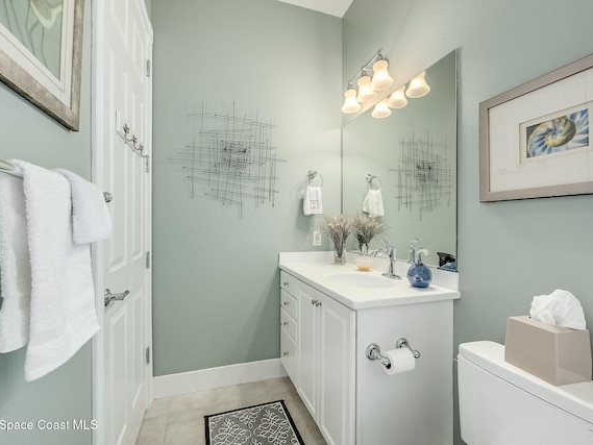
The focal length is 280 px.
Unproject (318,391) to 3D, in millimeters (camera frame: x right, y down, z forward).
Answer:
(112, 881, 1453)

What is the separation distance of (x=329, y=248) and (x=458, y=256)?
1.10 meters

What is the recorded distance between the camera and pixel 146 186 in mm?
1737

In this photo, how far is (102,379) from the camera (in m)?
0.97

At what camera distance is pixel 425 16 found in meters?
1.53

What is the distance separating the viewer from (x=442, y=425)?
1.29 meters

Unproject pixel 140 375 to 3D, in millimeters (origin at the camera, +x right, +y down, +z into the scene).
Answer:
(-908, 887, 1585)

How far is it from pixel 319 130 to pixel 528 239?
1634mm

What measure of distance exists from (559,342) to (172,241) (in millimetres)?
1967

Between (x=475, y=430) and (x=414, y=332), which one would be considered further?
(x=414, y=332)

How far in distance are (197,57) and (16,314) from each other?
6.69ft

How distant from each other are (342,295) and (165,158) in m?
1.50

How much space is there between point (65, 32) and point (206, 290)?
162 centimetres

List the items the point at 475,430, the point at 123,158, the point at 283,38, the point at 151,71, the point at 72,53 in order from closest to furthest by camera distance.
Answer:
the point at 72,53
the point at 475,430
the point at 123,158
the point at 151,71
the point at 283,38

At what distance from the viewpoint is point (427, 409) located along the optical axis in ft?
4.15

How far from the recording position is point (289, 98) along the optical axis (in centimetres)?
220

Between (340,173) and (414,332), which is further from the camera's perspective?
(340,173)

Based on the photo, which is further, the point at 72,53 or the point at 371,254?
the point at 371,254

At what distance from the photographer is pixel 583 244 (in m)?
0.91

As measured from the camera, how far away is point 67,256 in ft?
1.80

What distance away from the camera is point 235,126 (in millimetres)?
2049

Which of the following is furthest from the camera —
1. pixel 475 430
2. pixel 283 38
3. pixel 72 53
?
pixel 283 38

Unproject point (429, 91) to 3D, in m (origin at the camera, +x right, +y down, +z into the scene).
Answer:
(0.71, -0.70, 1.49)
